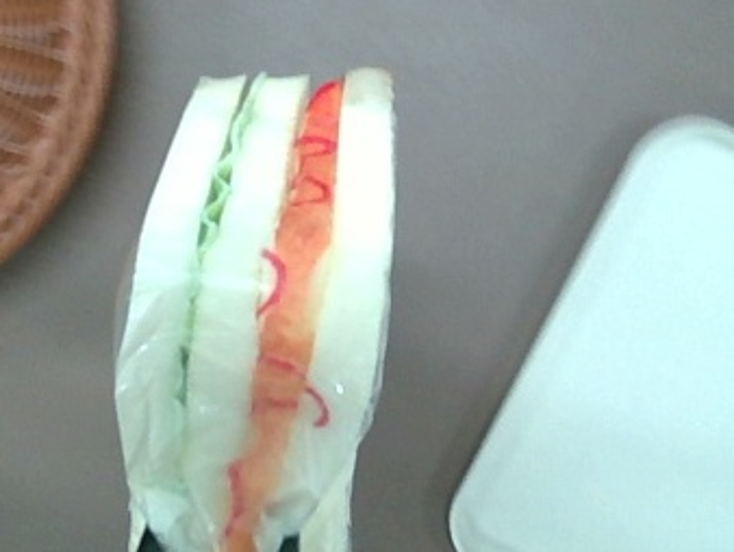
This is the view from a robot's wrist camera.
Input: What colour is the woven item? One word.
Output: Brown
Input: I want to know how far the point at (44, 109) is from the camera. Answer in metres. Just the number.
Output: 0.423
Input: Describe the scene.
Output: A sandwich with green and orange-red fillings is held by a gripper at the bottom of the view, above a plain grey surface. Part of a brown woven item shows at the upper left, and a pale tray or plate with rounded corners is on the right.
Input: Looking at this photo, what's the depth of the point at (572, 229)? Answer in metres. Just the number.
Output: 0.450
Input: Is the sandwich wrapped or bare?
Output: It is wrapped in clear plastic, at least around its lower part.
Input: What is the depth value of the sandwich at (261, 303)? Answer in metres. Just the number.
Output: 0.147
